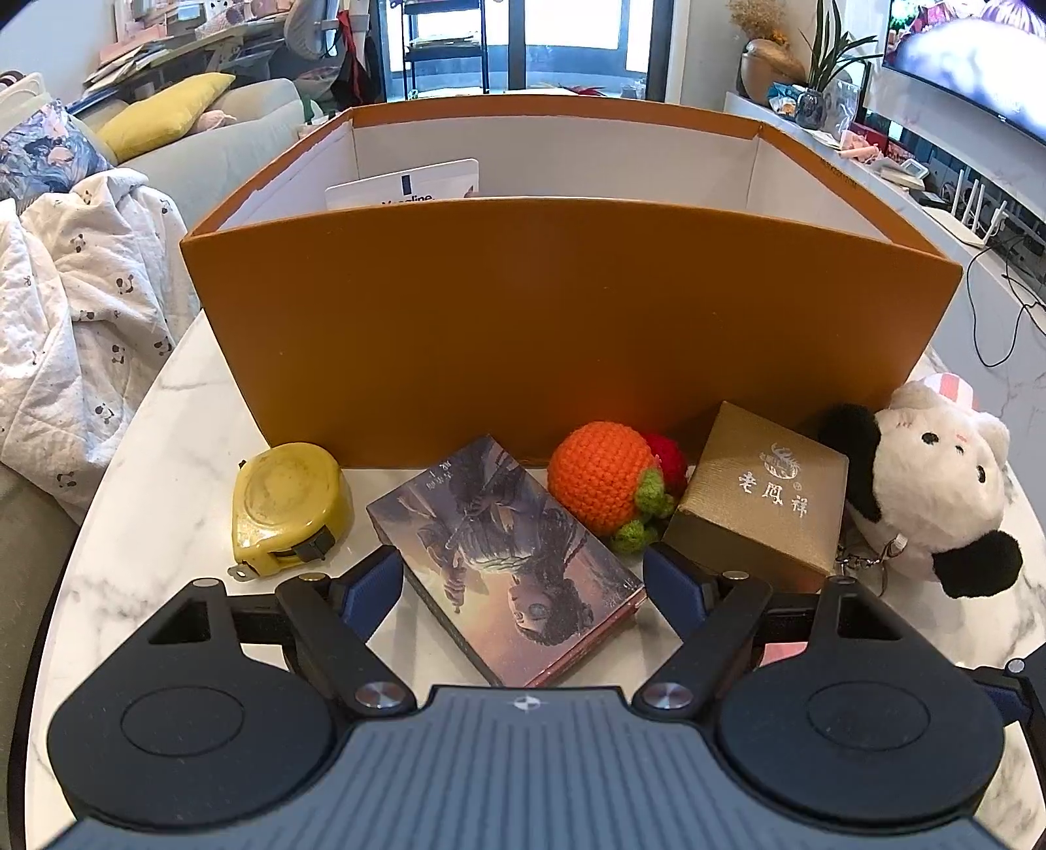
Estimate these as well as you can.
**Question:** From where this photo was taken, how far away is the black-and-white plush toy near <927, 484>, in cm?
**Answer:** 13.6cm

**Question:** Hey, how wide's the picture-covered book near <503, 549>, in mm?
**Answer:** 58mm

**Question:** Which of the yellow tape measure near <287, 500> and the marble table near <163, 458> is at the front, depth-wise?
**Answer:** The yellow tape measure

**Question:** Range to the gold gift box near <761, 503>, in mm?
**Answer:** 147mm

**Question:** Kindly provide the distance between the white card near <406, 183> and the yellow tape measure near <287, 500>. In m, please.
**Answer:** 0.129m

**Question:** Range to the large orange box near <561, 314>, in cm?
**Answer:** 15.1cm

